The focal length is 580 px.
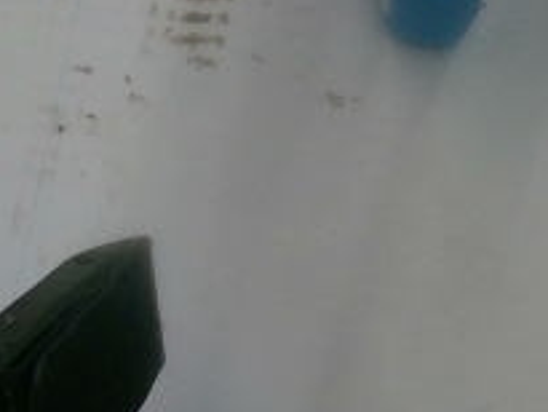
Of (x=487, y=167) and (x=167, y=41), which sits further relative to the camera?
(x=167, y=41)

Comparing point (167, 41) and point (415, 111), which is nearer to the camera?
point (415, 111)

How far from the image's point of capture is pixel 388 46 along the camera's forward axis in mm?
282

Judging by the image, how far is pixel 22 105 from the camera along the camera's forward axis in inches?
12.21

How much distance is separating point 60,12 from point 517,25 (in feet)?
0.739

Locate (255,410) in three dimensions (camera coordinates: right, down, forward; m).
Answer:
(-0.009, 0.099, 0.278)

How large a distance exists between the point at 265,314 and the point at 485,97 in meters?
0.148

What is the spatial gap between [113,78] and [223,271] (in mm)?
110

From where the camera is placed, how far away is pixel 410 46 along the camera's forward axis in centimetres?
28.0

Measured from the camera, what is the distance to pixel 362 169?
0.916 feet

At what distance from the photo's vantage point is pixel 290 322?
10.98 inches

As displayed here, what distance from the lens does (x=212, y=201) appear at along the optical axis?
0.290 metres

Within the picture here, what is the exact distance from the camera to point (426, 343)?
26.7 cm

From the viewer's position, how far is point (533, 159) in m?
0.266

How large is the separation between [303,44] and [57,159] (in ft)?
0.440

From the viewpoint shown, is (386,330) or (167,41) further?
(167,41)

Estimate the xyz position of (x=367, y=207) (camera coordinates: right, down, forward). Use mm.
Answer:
(46, 1, 277)

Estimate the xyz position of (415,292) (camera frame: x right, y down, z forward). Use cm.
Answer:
(6.8, 4.2, 27.0)

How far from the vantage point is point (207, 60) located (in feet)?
0.972

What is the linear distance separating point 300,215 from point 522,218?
0.349 ft

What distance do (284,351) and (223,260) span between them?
5.3 centimetres
